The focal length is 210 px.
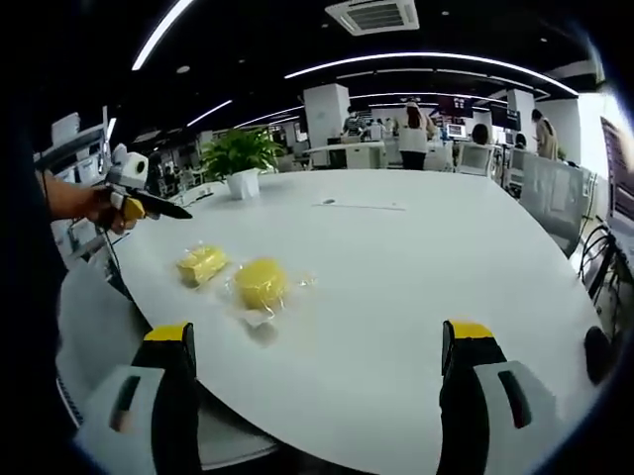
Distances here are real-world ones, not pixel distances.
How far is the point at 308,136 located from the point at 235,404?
584.6 centimetres

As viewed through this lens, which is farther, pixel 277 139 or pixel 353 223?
pixel 277 139

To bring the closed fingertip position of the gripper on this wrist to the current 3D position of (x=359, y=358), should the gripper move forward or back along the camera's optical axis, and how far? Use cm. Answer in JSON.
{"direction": "forward", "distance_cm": 6.9}

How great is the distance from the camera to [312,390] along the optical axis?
6.64 inches

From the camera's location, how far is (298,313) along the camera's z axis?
0.896ft

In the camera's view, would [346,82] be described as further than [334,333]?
Yes

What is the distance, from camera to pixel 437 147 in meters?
2.415

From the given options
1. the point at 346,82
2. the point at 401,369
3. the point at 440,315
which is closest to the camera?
the point at 401,369

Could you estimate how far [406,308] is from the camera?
248 mm

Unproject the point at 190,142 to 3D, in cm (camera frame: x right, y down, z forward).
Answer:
(-382.6, -277.0, 497.4)

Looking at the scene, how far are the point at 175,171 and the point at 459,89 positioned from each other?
8.629m

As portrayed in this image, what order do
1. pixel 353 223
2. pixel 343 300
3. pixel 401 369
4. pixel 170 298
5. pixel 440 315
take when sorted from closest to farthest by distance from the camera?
1. pixel 401 369
2. pixel 440 315
3. pixel 343 300
4. pixel 170 298
5. pixel 353 223

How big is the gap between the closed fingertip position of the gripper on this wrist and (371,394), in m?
0.113

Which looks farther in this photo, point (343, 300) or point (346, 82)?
point (346, 82)

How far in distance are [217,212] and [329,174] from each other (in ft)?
2.002

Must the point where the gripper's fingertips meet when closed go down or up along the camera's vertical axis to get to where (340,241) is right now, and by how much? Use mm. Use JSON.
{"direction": "up", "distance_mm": 39}

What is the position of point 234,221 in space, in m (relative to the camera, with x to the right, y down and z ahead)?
(-0.279, -0.043, 0.656)

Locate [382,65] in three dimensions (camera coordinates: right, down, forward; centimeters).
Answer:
(147.3, -384.1, 343.2)

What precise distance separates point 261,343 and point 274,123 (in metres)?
6.352

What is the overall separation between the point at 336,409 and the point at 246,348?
13.5 centimetres

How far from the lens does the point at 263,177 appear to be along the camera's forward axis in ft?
4.505

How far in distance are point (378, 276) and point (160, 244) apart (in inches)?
27.56

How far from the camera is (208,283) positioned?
1.173 ft

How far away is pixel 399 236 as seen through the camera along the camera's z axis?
0.419 m

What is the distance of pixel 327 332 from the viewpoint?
0.237m

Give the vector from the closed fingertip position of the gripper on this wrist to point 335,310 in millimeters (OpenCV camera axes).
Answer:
(12, 48, 142)

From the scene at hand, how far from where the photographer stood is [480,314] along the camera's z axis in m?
0.200
